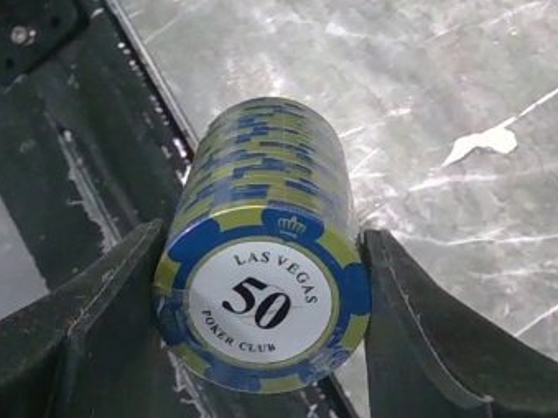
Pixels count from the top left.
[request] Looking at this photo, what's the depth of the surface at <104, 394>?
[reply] about 0.100 m
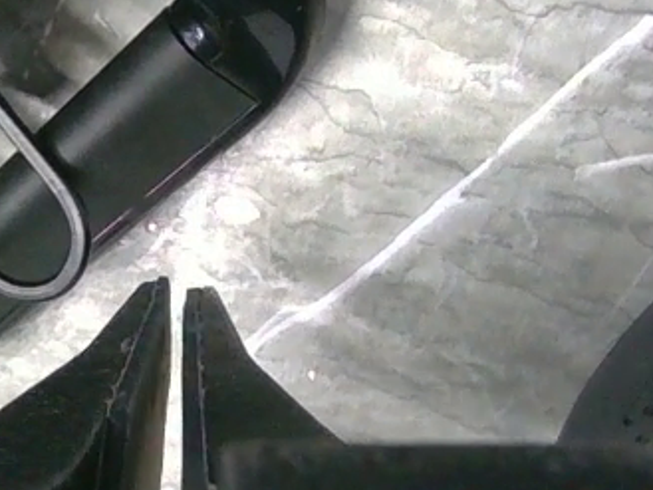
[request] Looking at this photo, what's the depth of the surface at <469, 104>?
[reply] about 0.156 m
